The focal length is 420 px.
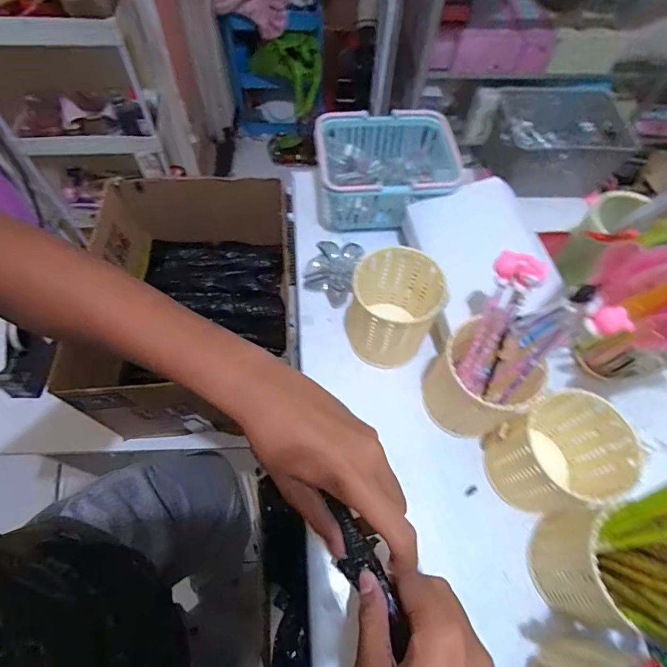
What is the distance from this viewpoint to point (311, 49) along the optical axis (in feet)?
6.204

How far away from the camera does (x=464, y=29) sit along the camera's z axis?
3.653ft

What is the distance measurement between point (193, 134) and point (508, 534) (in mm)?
1397

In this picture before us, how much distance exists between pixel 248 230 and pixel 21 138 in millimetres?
577

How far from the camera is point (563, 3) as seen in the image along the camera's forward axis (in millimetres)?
1137

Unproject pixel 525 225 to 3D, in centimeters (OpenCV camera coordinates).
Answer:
(21.6, -12.1, 47.7)

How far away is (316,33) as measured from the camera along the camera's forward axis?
1.824 m

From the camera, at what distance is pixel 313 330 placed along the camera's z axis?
1.536 feet

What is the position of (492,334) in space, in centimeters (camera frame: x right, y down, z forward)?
(13.4, 0.1, 35.6)

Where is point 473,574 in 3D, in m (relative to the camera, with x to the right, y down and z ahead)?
(0.121, 0.208, 0.366)

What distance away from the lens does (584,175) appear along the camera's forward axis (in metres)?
0.523

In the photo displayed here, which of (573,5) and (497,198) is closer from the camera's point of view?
(497,198)

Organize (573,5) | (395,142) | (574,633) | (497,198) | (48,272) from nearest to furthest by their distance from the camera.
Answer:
(48,272), (574,633), (497,198), (395,142), (573,5)

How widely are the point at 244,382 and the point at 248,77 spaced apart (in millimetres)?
2006

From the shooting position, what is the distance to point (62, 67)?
864 millimetres

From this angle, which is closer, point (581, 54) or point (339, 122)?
point (339, 122)

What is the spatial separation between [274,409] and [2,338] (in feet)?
2.430

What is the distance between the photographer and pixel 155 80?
3.462 ft

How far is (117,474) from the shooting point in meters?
0.740

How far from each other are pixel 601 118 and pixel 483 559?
0.520 metres

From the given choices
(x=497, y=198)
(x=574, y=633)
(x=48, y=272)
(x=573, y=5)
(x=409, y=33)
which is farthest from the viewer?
(x=409, y=33)

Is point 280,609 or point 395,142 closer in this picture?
point 395,142

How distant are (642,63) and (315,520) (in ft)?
4.986
